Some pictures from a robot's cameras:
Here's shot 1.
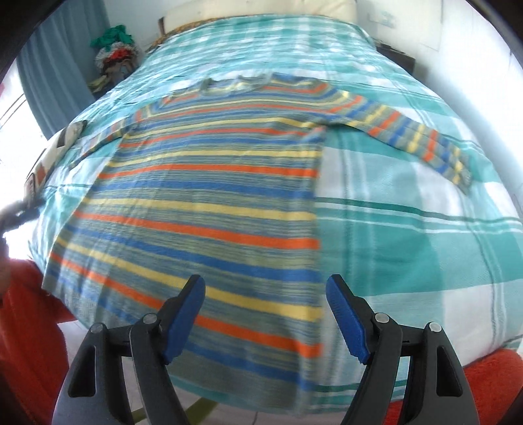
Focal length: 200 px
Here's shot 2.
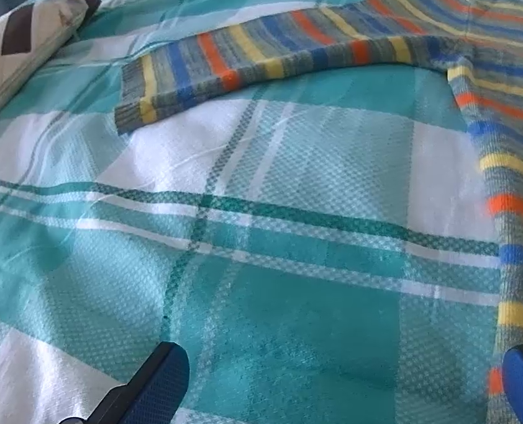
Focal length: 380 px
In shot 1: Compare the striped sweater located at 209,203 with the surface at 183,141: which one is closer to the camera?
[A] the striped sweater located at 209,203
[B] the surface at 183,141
A

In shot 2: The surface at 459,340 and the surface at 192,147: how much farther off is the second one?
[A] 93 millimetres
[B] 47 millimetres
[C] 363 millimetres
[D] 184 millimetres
A

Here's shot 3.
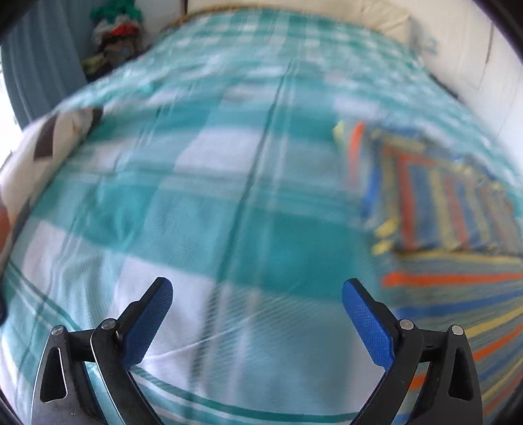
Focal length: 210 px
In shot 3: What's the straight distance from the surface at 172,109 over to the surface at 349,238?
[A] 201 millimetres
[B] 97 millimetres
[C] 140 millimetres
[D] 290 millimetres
D

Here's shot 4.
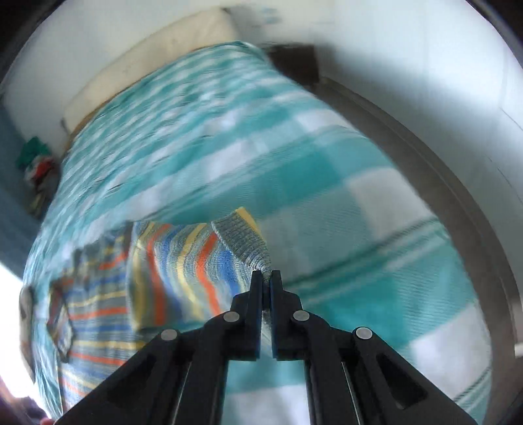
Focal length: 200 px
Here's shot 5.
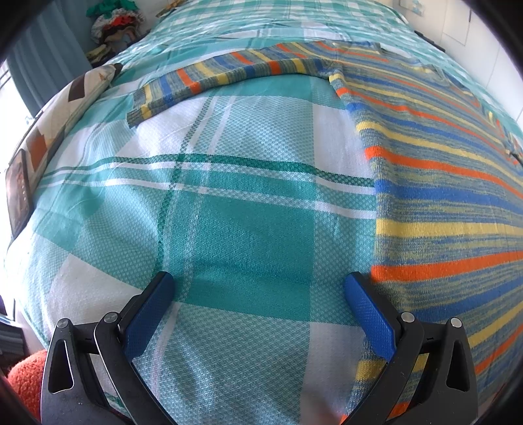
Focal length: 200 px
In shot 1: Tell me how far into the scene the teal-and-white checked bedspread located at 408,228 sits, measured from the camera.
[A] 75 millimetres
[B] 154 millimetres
B

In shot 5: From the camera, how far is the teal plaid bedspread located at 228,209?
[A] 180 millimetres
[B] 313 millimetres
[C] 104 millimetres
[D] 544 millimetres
C

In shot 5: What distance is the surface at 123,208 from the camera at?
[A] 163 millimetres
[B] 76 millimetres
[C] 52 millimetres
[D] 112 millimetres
D

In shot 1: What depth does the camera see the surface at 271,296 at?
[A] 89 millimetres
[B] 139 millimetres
B

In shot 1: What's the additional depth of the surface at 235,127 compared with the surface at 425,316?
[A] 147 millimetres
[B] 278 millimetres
A

